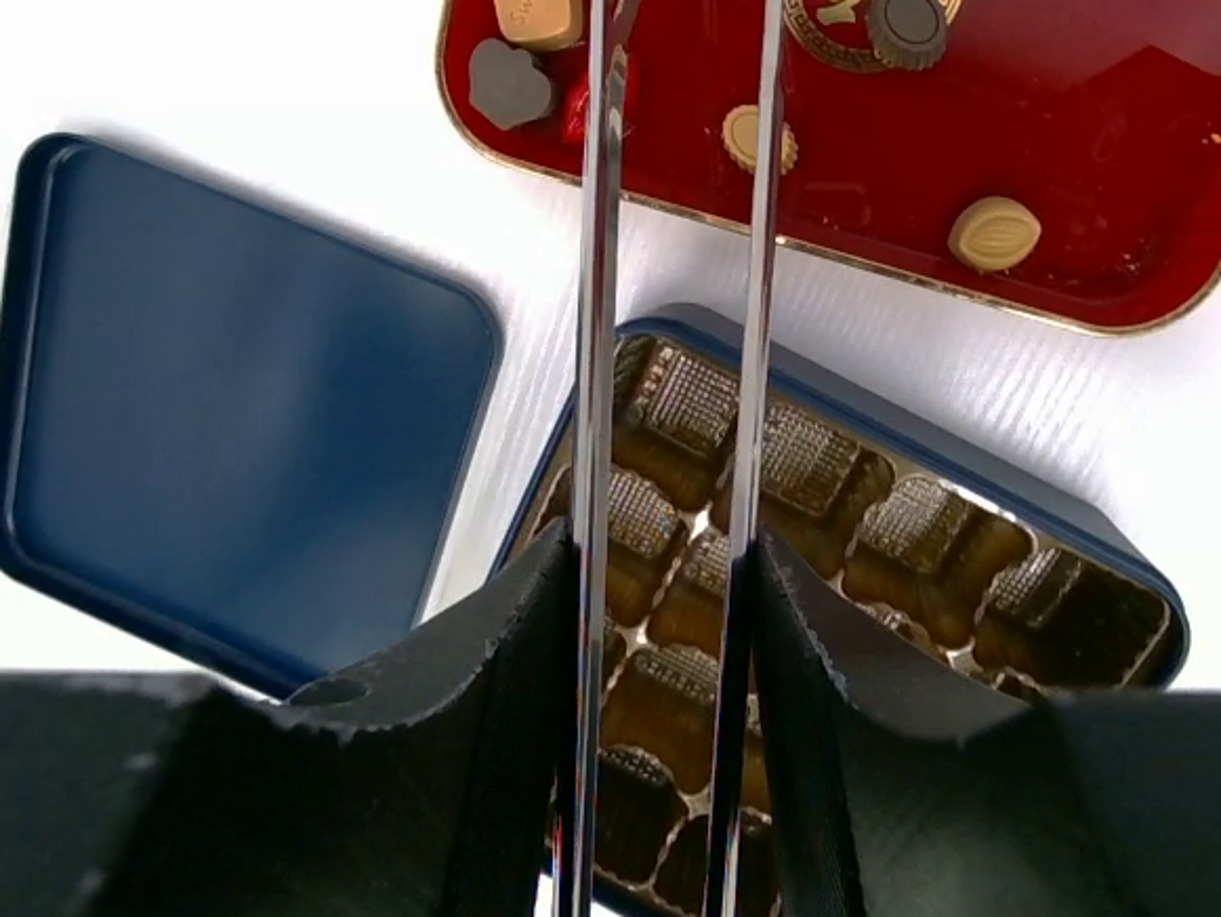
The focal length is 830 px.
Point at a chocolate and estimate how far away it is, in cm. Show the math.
Location: (908, 26)
Endpoints: (868, 28), (946, 28)
Size in pixels = 946 − 868 = 78 px
Real size ≈ 2.1 cm
Depth = focal length × real size ÷ size in pixels = 830 × 2.1 ÷ 78 = 22.3 cm
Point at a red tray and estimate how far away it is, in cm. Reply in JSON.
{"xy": [1119, 85], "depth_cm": 23.8}
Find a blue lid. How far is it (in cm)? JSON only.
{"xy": [244, 396], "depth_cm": 30.9}
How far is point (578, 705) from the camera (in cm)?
12.3
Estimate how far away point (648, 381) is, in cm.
27.6
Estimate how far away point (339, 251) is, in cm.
28.8
